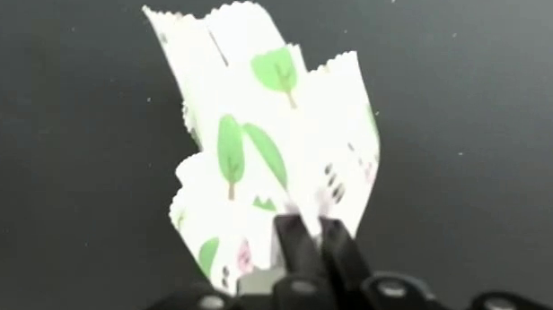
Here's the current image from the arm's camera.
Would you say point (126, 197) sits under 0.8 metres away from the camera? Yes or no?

yes

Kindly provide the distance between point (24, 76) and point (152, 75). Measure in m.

0.068 metres

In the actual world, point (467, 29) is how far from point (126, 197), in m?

0.197 metres

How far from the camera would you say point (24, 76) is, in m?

0.336 metres

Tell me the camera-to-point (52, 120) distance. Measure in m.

0.343 metres

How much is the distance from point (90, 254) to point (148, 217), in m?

0.041 metres

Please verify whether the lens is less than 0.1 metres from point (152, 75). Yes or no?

no

